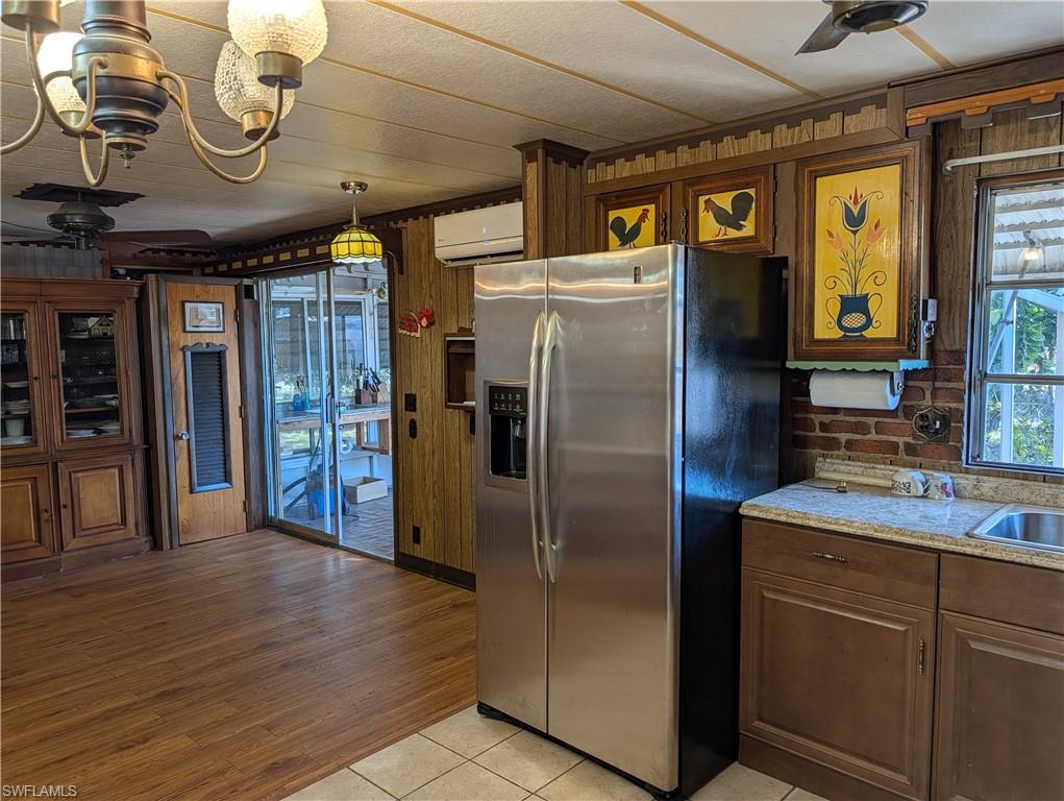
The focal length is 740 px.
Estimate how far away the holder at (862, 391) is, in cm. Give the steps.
Edge pixels: (808, 387), (902, 392)
True span ≈ 33.9 cm
Apparent span = √((902 - 808)² + (392 - 387)²) = 94 px
Distance from the camera = focal length × true span / apparent span = 740 × 33.9 / 94 = 266.9 cm
